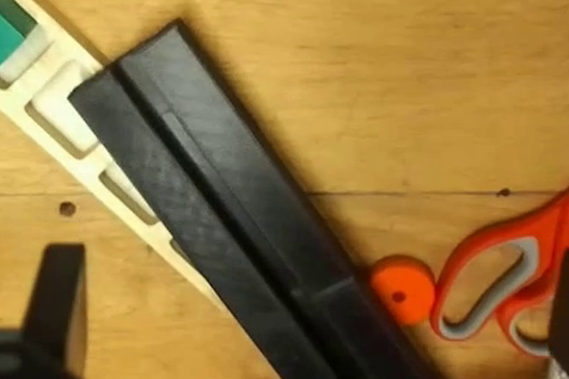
Query: If air were blown at the orange token at pixel column 404, row 292 from the outside inward toward the photo's middle, which way would the orange token at pixel column 404, row 292 be pushed, right or left?
A. right B. left
Result: B. left
Query: Which half of the photo, right or left, would you crop off to keep the orange token at pixel column 404, row 292?
A. right B. left
Result: B. left
